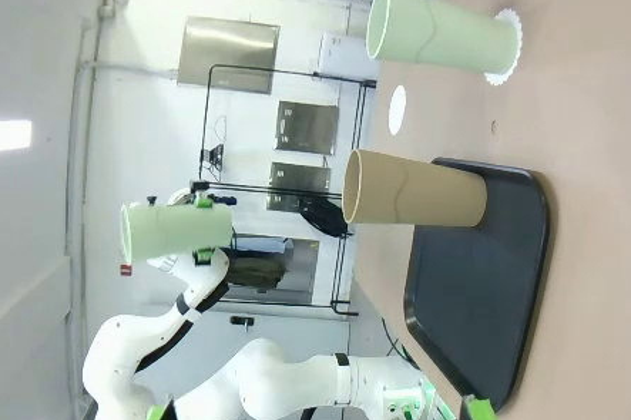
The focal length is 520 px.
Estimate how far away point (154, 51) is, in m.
3.917
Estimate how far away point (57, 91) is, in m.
3.349
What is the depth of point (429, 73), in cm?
78.7
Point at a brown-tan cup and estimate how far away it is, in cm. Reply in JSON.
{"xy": [389, 188], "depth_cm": 54.7}
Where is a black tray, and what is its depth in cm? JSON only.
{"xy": [472, 285], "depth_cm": 60.1}
